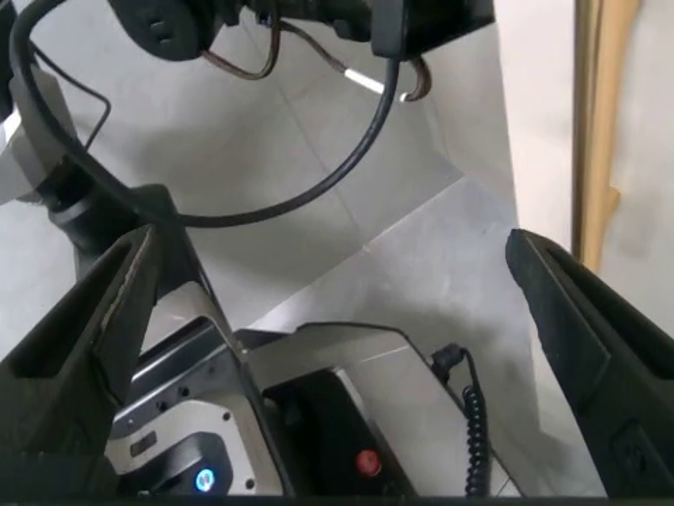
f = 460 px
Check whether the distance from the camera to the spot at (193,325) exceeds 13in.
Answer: yes
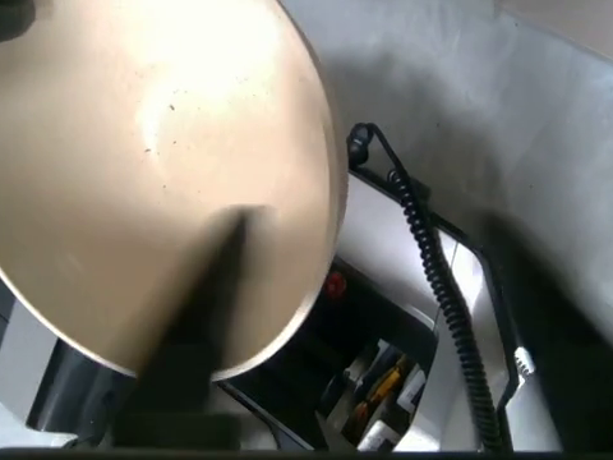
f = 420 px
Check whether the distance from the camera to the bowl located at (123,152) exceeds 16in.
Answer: no
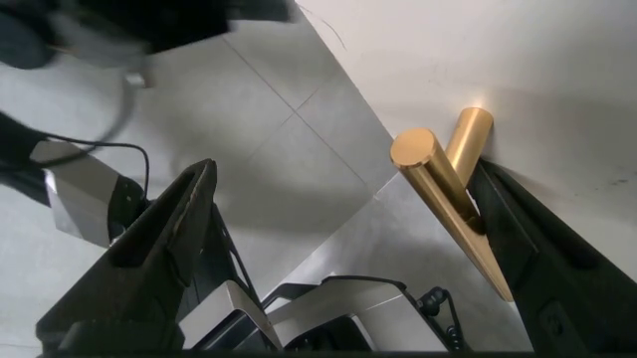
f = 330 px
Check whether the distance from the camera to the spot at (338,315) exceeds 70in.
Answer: no
